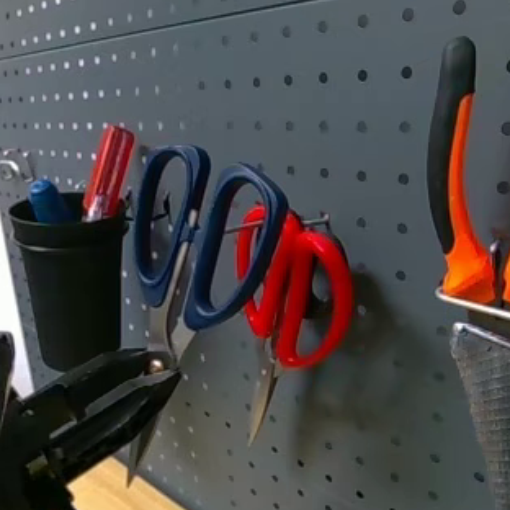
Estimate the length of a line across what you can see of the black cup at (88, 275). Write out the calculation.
True size ≈ 6.5 cm
Edge pixels: (31, 289), (120, 268)
Apparent size = sqrt((120 - 31)^2 + (289 - 268)^2) = 91 px
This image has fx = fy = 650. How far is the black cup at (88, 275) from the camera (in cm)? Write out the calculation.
Depth = focal length * true size / apparent size = 650 * 6.5 / 91 = 46.4 cm
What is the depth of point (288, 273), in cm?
33.4
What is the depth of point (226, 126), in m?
0.402
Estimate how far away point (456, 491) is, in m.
0.348
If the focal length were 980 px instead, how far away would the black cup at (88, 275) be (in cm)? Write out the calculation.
Depth = focal length * true size / apparent size = 980 * 6.5 / 91 = 70.0 cm
